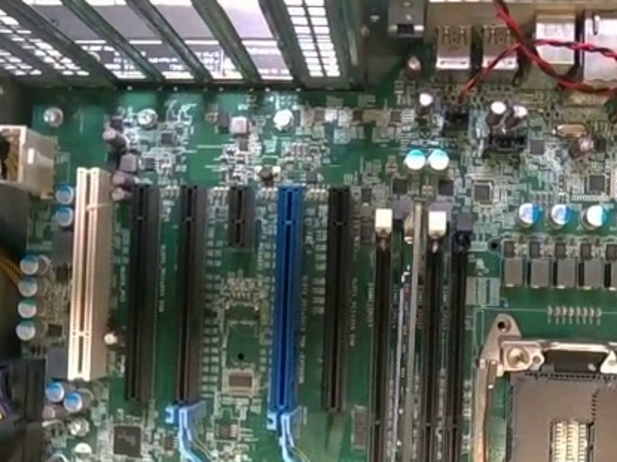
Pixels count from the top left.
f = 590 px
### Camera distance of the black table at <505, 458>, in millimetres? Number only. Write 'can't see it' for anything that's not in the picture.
can't see it

### Could you estimate how far point <94, 449> is from the camera, in millimetres? Number only.
248

### What's the camera's distance to point <69, 266>, in millimetres? Number only.
257

